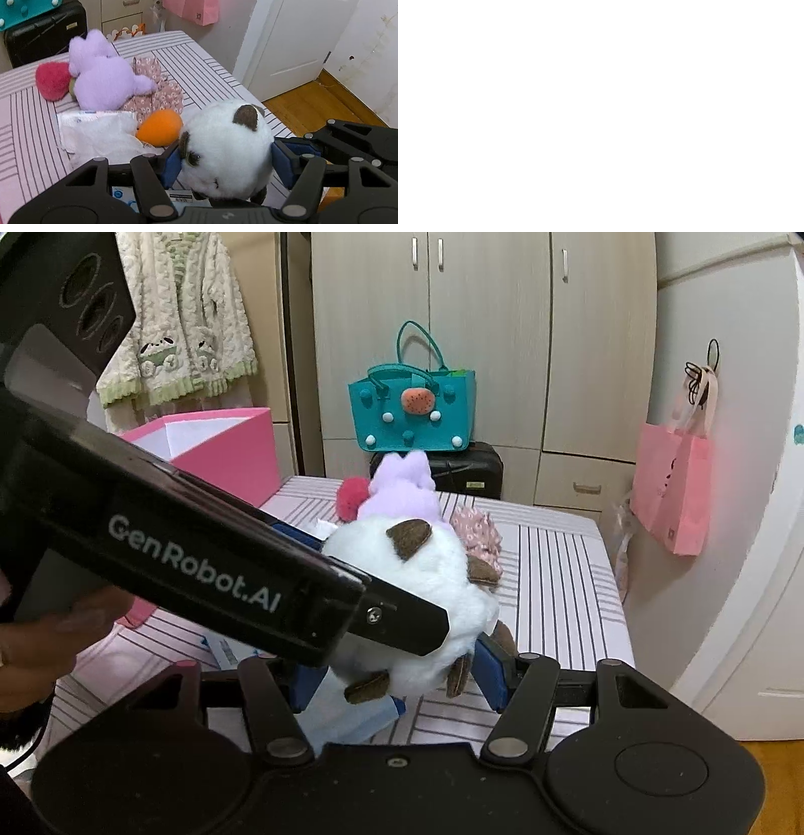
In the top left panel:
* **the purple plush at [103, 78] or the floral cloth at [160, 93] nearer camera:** the purple plush
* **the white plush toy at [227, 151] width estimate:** 0.06 m
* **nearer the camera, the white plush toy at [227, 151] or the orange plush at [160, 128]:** the white plush toy
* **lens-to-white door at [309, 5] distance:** 0.96 m
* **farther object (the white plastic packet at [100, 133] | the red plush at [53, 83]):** the red plush
